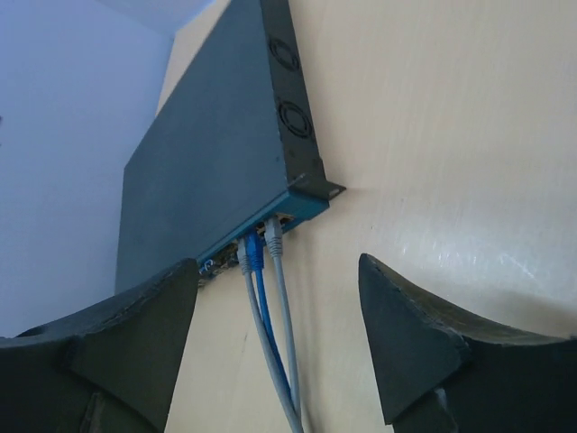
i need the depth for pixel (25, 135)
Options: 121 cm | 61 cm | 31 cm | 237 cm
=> 61 cm
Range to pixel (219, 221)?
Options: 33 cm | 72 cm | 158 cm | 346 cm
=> 33 cm
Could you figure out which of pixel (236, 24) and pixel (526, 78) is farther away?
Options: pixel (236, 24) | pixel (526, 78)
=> pixel (236, 24)
